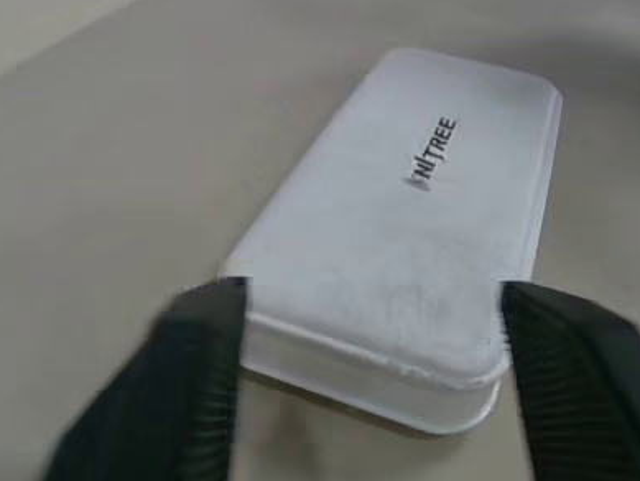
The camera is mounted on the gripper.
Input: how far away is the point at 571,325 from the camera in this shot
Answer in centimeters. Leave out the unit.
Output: 7.9
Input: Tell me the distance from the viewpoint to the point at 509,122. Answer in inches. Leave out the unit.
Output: 9.8
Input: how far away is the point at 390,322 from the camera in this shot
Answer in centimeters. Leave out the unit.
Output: 16.2
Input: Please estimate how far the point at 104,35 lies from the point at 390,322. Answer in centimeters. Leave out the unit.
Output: 27.0
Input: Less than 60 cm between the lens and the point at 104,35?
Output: Yep.
